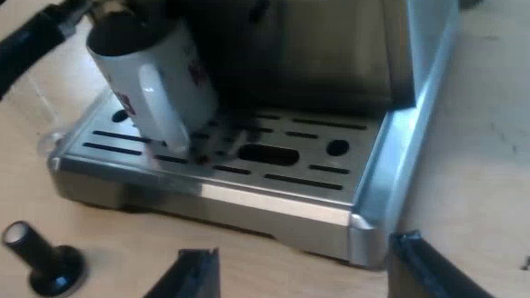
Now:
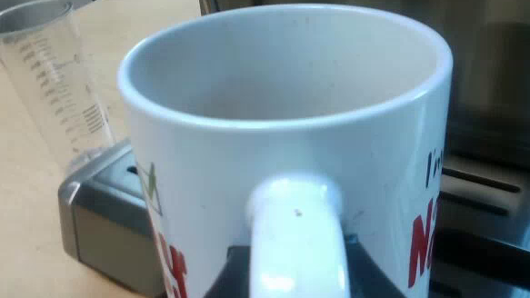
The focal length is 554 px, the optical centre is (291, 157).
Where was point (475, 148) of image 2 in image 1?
[263, 97]
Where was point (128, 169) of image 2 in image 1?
[85, 145]
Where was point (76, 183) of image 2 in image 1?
[58, 159]
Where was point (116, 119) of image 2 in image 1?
[59, 107]
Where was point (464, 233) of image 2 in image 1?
[256, 143]
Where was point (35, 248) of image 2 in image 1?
[40, 199]
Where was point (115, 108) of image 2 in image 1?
[54, 99]
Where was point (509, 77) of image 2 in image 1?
[268, 61]
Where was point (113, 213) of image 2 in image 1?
[84, 170]
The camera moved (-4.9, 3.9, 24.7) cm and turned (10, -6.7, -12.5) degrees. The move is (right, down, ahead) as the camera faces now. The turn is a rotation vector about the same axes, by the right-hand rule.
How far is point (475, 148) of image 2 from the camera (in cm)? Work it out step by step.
Match in image 1: (263, 97)
Lens distortion: small
With the camera's turn undone = (263, 97) rotated by (-10, 6.7, 12.5) degrees = (331, 196)
Shift in x = 331 - 475 = -144 px
Pixels from centre = 331 - 291 = 40 px
Depth = (focal length × move right - pixels from centre × move ahead) / shift = (554 × (-4.9) - 40 × 24.7) / (-144) = (-2714.6 - 988) / (-144) = -3702.6 / (-144) = 25.7 cm
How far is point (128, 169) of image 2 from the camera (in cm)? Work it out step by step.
Match in image 1: (85, 145)
Lens distortion: small
With the camera's turn undone = (85, 145) rotated by (-10, 6.7, 12.5) degrees = (152, 204)
Shift in y = 204 - 169 = 35 px
Pixels from centre = 204 - 157 = 47 px
Depth = (focal length × move down - pixels from centre × move ahead) / shift = (554 × 3.9 - 47 × 24.7) / 35 = (2160.6 - 1160.9) / 35 = 999.7 / 35 = 28.6 cm
